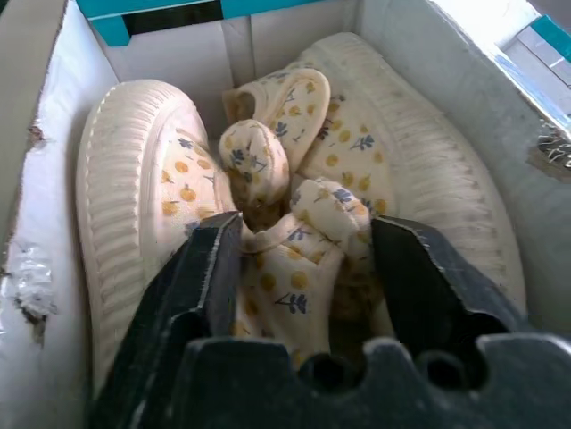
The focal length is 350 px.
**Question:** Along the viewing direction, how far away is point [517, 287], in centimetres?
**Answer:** Approximately 9.0cm.

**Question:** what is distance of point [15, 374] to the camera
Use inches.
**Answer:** The camera is 2.4in from point [15, 374].

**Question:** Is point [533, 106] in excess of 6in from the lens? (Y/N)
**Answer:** N.

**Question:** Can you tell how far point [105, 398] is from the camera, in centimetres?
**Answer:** Looks like 5.7cm.

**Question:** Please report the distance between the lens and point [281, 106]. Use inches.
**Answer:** Maybe 5.5in.

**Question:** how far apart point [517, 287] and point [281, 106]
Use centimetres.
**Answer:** About 10.0cm apart.

